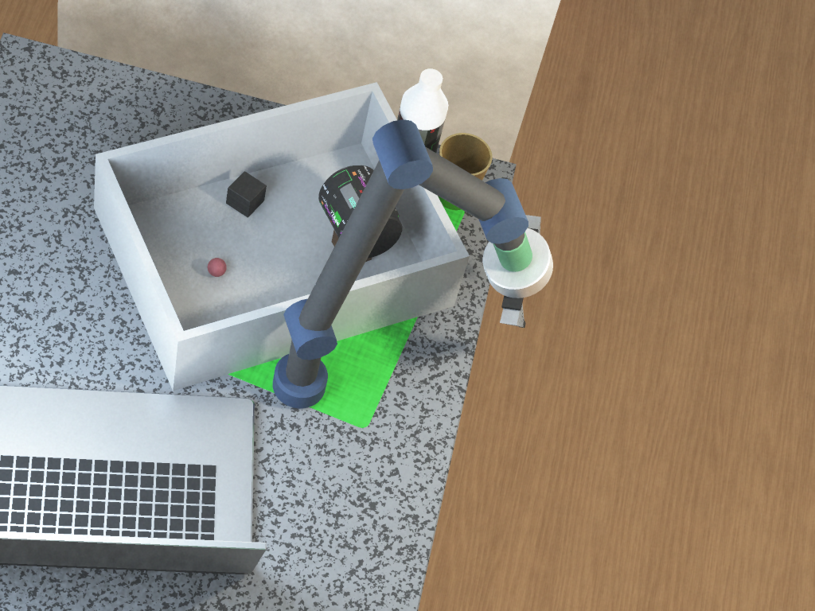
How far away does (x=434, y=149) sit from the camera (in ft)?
9.041

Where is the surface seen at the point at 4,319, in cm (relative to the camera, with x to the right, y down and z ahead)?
(-51.7, 1.8, 257.3)

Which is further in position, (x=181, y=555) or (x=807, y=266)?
(x=807, y=266)

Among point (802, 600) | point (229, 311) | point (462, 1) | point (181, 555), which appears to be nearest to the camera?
point (181, 555)

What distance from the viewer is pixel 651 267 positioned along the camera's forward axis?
360.5cm

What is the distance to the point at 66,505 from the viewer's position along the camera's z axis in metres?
2.430

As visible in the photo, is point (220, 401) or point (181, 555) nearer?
point (181, 555)

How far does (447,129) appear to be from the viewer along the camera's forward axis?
3271 mm

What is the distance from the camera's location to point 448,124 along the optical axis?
3260 mm

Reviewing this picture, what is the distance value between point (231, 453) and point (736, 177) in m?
1.557

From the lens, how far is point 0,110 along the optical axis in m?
2.750

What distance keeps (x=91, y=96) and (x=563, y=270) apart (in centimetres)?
108.8

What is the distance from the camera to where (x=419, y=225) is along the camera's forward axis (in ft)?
8.817

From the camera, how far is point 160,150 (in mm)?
2619

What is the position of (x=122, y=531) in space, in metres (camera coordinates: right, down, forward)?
(-0.344, 0.273, 2.423)

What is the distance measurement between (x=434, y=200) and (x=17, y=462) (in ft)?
2.079
